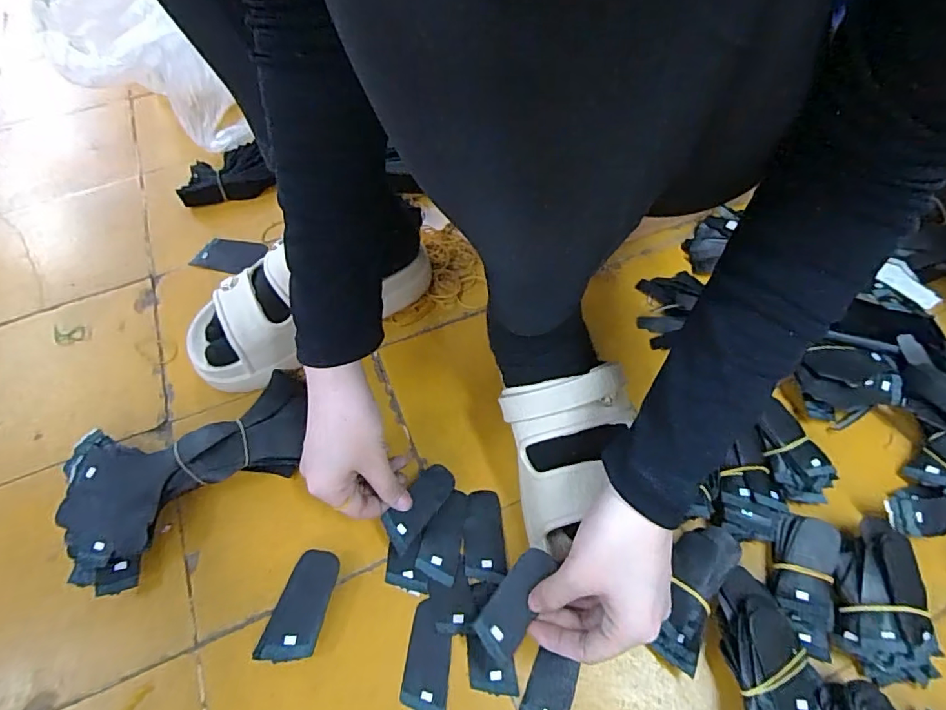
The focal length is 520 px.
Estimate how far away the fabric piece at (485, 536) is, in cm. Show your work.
Opposite edges: (481, 490), (488, 582)
True size ≈ 7.6 cm
Apparent size = sqrt((488 - 481)^2 + (582 - 490)^2) = 92 px
Distance = focal length * true size / apparent size = 520 * 7.6 / 92 = 43.0 cm
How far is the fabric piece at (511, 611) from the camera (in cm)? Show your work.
Opposite edges: (546, 552), (487, 651)
True size ≈ 7.7 cm
Apparent size = sqrt((546 - 487)^2 + (651 - 552)^2) = 115 px
Distance = focal length * true size / apparent size = 520 * 7.7 / 115 = 34.8 cm
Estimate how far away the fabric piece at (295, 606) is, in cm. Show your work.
Opposite edges: (330, 551), (276, 663)
True size ≈ 9.3 cm
Apparent size = sqrt((330 - 276)^2 + (663 - 551)^2) = 124 px
Distance = focal length * true size / apparent size = 520 * 9.3 / 124 = 39.0 cm
